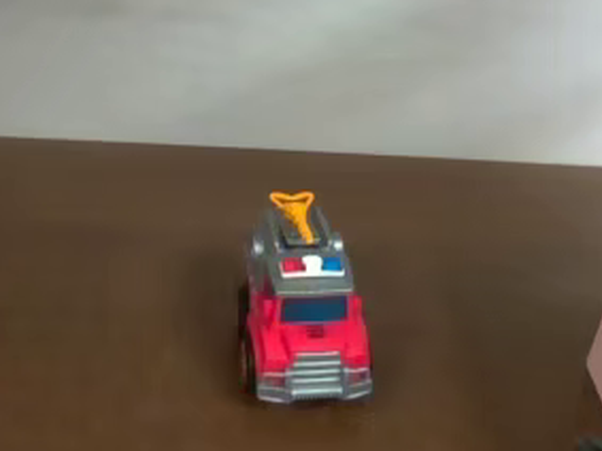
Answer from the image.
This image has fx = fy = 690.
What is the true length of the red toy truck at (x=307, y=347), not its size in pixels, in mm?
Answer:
112 millimeters end to end.
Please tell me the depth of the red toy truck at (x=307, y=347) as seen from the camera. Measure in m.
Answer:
Approximately 0.334 meters.
